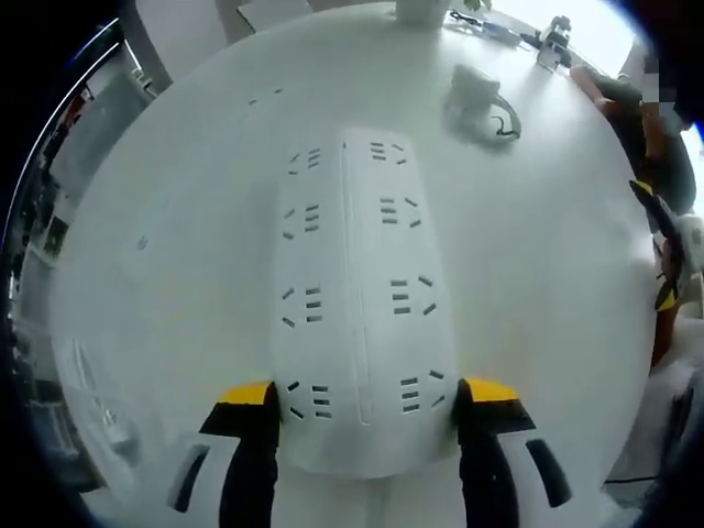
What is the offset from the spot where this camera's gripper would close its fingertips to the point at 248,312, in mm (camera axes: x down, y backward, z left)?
(-26, -10, 68)

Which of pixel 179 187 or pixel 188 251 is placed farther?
pixel 179 187

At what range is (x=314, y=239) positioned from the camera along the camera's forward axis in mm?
115

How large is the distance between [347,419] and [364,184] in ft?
0.40

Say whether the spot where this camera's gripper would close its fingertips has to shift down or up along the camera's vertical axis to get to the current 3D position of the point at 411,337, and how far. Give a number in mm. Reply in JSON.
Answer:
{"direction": "up", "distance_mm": 22}

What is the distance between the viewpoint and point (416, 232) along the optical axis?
0.390ft

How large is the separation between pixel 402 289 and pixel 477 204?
3.98 inches

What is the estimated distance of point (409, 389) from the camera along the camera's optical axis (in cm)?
9.7

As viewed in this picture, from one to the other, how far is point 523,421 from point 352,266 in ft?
0.34

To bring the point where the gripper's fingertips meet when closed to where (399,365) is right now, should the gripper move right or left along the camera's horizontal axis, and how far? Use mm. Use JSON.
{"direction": "right", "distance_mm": 21}

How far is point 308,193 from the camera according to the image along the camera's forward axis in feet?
0.40

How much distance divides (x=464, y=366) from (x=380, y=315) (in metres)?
0.07

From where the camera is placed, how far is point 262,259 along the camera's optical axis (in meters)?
0.14

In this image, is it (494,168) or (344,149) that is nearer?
(344,149)

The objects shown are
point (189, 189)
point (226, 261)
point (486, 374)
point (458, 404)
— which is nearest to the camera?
point (458, 404)

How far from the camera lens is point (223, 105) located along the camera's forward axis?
0.687 ft

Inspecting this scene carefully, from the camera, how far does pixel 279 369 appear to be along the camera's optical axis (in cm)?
10.6

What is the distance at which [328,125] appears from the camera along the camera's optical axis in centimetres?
17.9

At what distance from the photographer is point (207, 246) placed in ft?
0.49

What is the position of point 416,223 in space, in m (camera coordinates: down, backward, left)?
(-0.027, -0.121, -0.030)

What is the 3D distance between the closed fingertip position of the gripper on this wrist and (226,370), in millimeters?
86

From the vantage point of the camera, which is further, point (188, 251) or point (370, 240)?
point (188, 251)

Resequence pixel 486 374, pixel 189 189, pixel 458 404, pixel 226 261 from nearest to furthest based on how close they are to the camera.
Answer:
pixel 458 404 → pixel 486 374 → pixel 226 261 → pixel 189 189

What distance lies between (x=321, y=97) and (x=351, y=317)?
9.13 inches

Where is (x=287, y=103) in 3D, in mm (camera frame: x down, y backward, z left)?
(-186, -195, 79)

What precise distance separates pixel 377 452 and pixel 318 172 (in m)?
0.15

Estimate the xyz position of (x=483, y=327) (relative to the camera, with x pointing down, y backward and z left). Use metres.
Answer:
(0.033, -0.130, -0.077)
